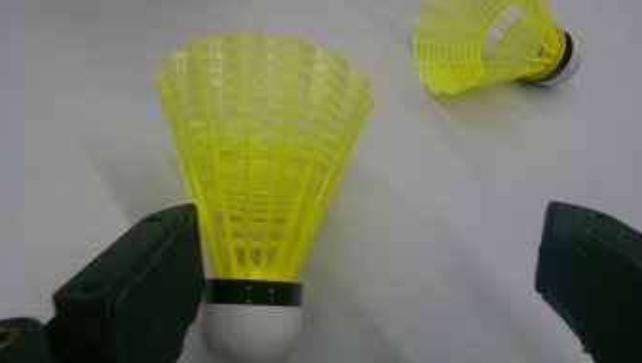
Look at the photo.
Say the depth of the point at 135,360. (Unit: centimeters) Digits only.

6.2

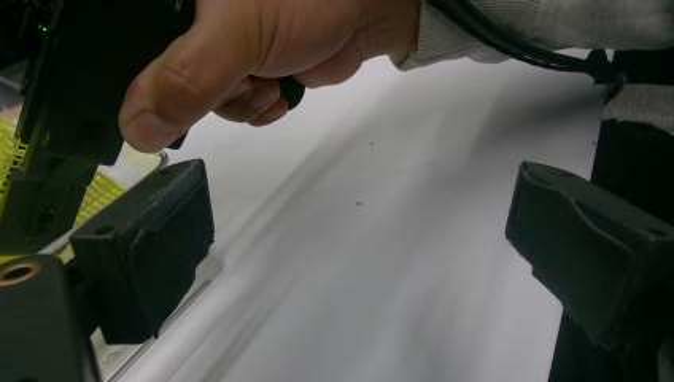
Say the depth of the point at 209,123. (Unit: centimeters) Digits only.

31.1

